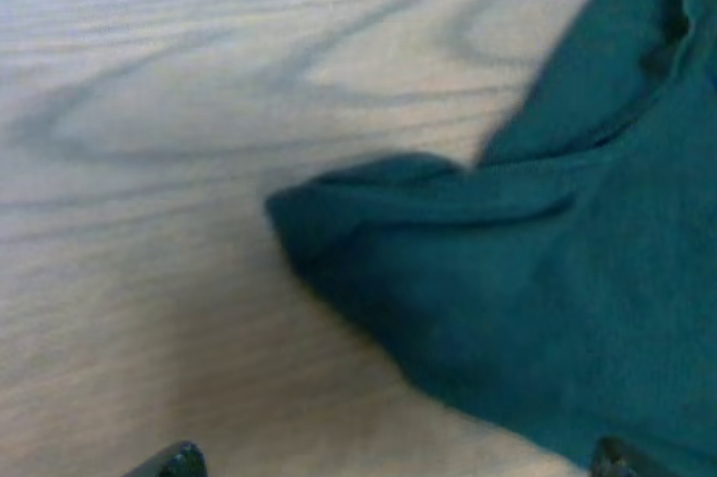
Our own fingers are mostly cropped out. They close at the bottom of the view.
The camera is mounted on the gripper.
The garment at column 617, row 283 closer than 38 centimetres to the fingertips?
yes
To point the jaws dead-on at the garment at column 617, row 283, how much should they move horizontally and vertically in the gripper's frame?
9.8 centimetres right / 2.3 centimetres down
